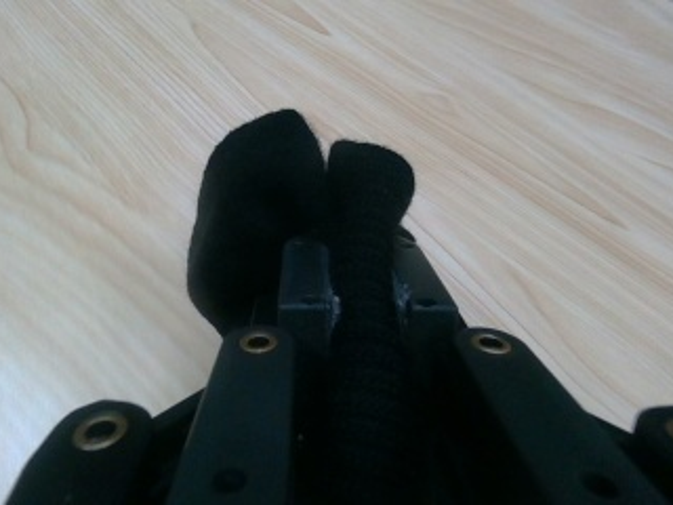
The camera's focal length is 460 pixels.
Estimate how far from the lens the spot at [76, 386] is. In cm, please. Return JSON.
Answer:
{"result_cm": 15.2}
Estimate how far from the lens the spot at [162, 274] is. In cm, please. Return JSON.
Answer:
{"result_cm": 17.6}
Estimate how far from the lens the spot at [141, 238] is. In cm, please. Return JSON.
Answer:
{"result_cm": 18.2}
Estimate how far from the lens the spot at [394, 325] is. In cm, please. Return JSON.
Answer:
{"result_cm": 8.8}
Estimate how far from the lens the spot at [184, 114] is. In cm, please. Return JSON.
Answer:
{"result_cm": 21.5}
